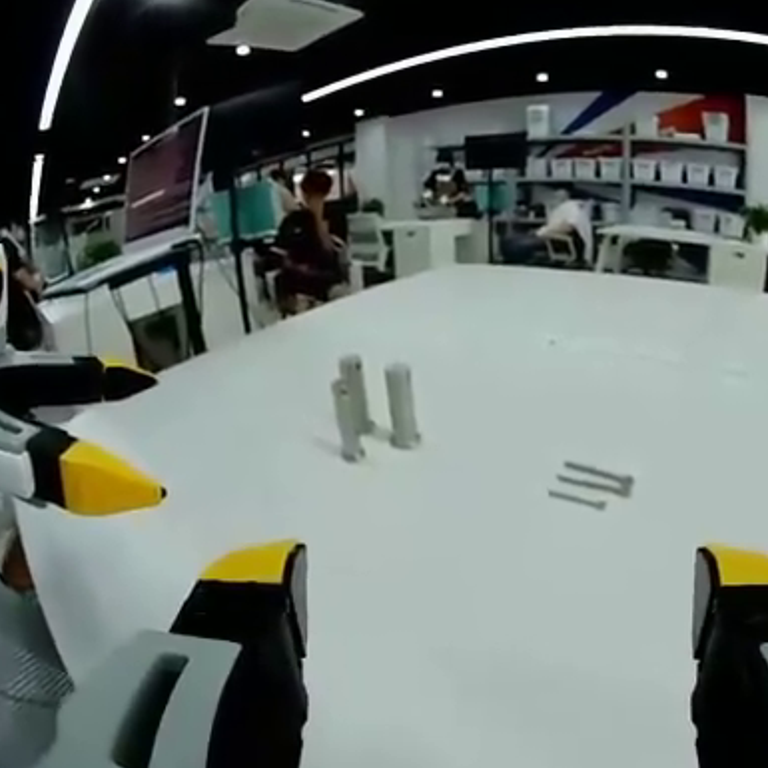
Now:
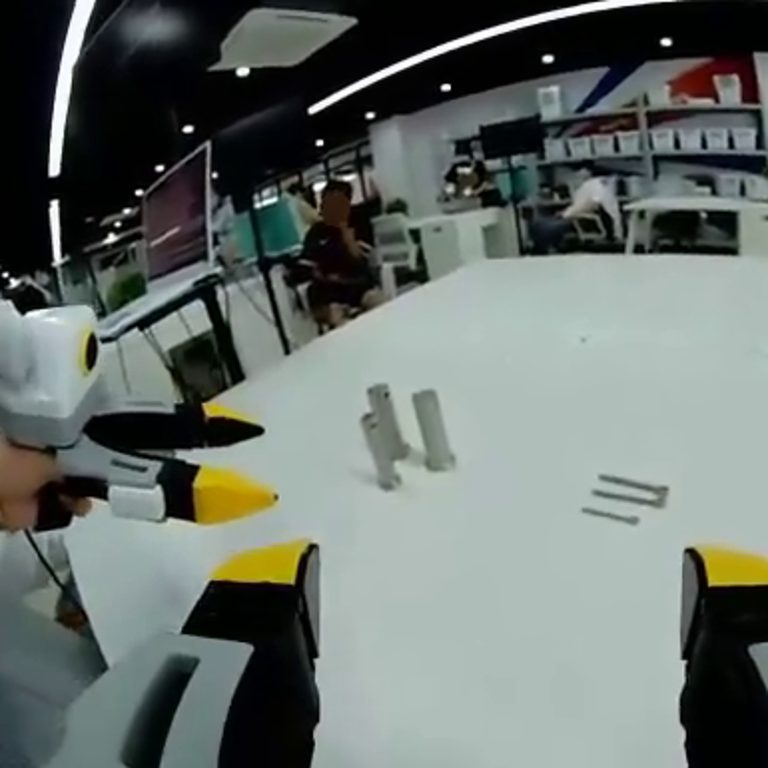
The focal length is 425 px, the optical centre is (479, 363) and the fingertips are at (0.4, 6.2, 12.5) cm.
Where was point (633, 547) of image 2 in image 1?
[600, 532]
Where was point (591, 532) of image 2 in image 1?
[558, 516]
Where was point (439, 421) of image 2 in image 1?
[409, 400]
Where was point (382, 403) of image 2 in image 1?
[353, 375]
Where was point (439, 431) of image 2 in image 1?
[408, 410]
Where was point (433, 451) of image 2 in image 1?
[400, 429]
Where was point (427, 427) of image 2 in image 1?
[397, 404]
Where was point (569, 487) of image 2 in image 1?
[535, 472]
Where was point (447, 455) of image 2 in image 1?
[413, 434]
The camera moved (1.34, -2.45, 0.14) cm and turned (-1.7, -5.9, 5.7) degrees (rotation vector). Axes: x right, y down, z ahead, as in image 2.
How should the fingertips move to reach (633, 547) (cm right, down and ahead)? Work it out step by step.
In image 1: (600, 532)
Lens distortion: too large to triangulate
Estimated depth ≈ 22.4 cm
Right of the camera ≈ 9.1 cm
Down from the camera ≈ 10.9 cm
Offset = (right, down, depth) - fingertips = (9.1, 10.9, 22.4) - (0.4, 6.2, 12.5) = (8.7, 4.7, 9.9) cm
Would the fingertips close on that exact spot? no
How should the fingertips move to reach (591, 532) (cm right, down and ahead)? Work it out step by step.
In image 1: (558, 516)
Lens distortion: too large to triangulate
Estimated depth ≈ 24.3 cm
Right of the camera ≈ 7.0 cm
Down from the camera ≈ 10.5 cm
Offset = (right, down, depth) - fingertips = (7.0, 10.5, 24.3) - (0.4, 6.2, 12.5) = (6.6, 4.3, 11.8) cm
Would the fingertips close on that exact spot? no
